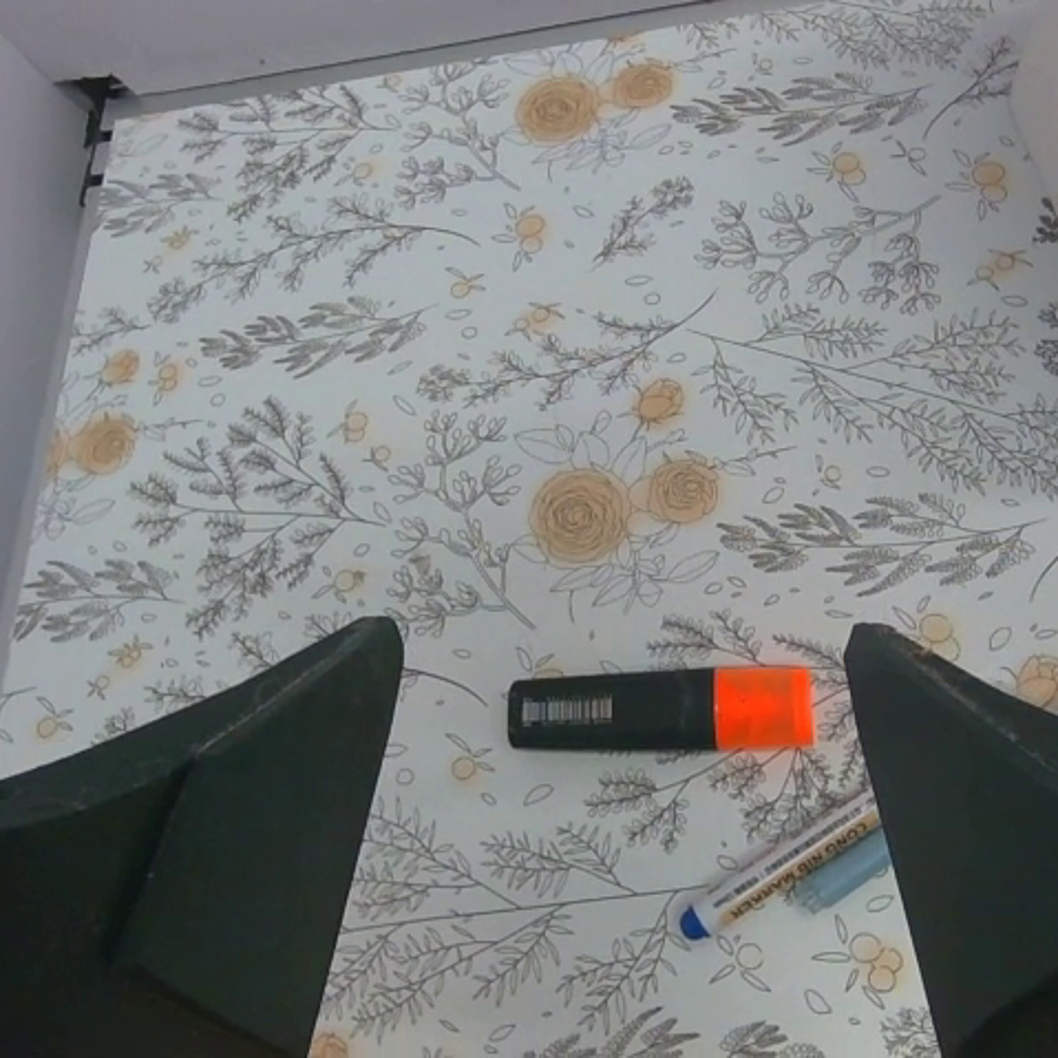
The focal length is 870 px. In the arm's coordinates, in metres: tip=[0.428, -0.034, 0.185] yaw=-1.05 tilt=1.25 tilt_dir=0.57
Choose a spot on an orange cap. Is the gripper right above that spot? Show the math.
Orange cap: pixel (763, 703)
Where the gripper would land: (689, 751)
Gap right in the picture ≈ 0.025 m
Gap up in the picture ≈ 0.014 m
Picture right, in the arm's axes = (cos(yaw), sin(yaw)) = (cos(-1.05), sin(-1.05)) = (0.498, -0.867)
Picture up, in the arm's axes = (-sin(yaw), cos(yaw)) = (0.867, 0.498)
Move = gap right × picture right + gap up × picture up = 0.025 × (0.498, -0.867) + 0.014 × (0.867, 0.498) = (0.025, -0.015) m
New position = tip + move = (0.428, -0.034) + (0.025, -0.015) = (0.453, -0.049) m
Length of the move = √(0.025² + (-0.015)²) = 0.029 m
Lined up (within 0.02 m)? 0.029 ≥ 0.02, so no
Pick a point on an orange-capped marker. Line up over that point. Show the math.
Orange-capped marker: pixel (699, 705)
Where the gripper would land: (689, 751)
Gap right in the picture ≈ 0.004 m
Gap up in the picture ≈ 0.014 m
Picture right, in the arm's axes = (cos(yaw), sin(yaw)) = (cos(-1.05), sin(-1.05)) = (0.498, -0.867)
Picture up, in the arm's axes = (-sin(yaw), cos(yaw)) = (0.867, 0.498)
Move = gap right × picture right + gap up × picture up = 0.004 × (0.498, -0.867) + 0.014 × (0.867, 0.498) = (0.014, 0.004) m
New position = tip + move = (0.428, -0.034) + (0.014, 0.004) = (0.442, -0.030) m
Length of the move = √(0.014² + 0.004²) = 0.015 m
Already lined up (within 0.02 m)? 0.015 < 0.02, so yes
